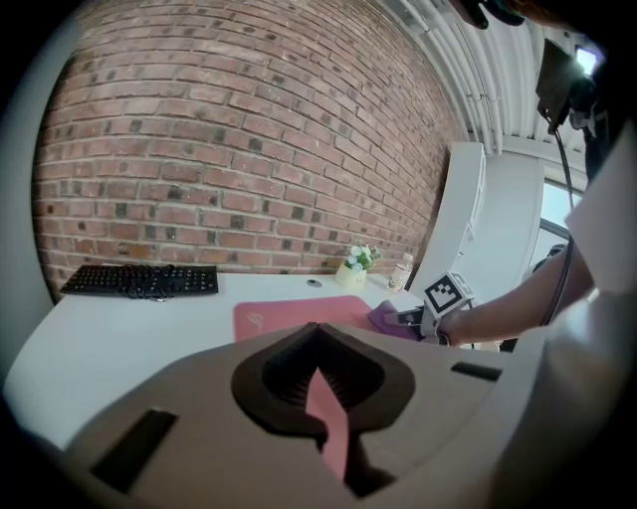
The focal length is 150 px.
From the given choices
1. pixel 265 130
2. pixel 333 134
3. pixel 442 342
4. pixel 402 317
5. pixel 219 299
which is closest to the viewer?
pixel 442 342

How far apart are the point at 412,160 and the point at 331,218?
66.8 cm

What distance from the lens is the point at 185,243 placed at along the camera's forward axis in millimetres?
359

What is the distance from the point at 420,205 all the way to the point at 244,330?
1.21 m

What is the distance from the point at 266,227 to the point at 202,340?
36.0 centimetres

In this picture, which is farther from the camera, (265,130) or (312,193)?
(312,193)

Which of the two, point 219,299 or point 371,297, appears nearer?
point 219,299

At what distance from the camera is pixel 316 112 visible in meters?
0.40

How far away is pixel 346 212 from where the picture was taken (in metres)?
0.62

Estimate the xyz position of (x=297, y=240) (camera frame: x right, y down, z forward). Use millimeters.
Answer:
(-71, -44, 547)

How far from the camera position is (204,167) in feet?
1.05

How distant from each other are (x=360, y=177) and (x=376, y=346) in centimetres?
65.2

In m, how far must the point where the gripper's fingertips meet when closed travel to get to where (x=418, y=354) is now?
0.07

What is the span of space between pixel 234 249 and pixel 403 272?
65.5 centimetres

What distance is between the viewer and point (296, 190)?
0.48 m

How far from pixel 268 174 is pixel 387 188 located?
586 millimetres

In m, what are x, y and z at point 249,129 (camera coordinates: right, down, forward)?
(-0.190, -0.348, 0.336)

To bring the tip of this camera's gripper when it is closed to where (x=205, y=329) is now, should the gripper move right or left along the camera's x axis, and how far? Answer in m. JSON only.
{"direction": "left", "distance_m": 0.221}

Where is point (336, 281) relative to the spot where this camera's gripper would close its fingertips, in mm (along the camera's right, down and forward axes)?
(76, 69, 491)

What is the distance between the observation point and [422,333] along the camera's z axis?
222mm

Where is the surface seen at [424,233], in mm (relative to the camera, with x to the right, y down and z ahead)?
(916, -159, 1107)

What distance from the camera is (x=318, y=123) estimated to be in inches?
16.47

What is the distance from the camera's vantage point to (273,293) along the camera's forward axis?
415mm

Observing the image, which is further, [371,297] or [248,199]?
[371,297]

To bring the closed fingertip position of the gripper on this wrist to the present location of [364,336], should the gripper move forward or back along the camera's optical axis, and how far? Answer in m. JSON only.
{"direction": "back", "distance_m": 0.026}

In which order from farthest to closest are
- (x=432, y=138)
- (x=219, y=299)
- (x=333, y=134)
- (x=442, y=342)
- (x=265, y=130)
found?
1. (x=432, y=138)
2. (x=333, y=134)
3. (x=265, y=130)
4. (x=219, y=299)
5. (x=442, y=342)

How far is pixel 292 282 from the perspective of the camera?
0.51 m
